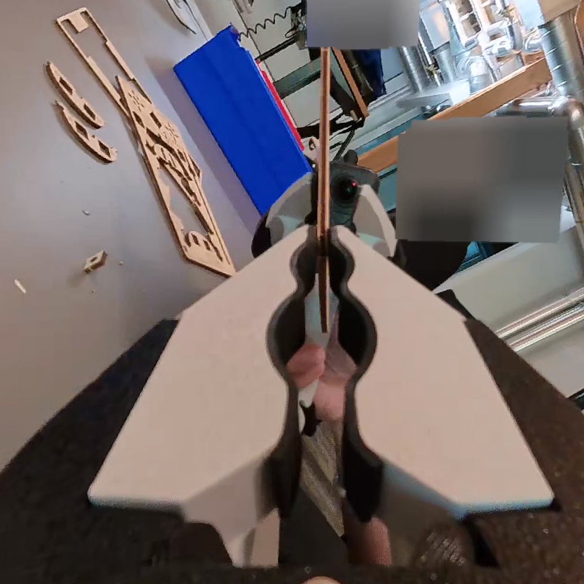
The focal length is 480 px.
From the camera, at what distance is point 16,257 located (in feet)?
0.612

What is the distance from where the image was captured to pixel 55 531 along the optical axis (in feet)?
0.210

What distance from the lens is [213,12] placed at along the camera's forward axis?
4.421 metres

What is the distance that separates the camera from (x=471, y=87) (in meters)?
4.722

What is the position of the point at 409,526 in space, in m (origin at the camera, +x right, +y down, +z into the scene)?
(0.018, 0.034, 0.070)

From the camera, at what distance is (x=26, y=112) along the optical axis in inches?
9.56

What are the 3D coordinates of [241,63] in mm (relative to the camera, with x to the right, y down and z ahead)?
(-67, -320, 663)

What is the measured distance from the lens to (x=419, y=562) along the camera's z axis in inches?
2.38

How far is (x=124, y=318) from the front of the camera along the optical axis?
23.5 cm

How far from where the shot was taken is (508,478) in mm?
66

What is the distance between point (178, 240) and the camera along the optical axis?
1.125 ft
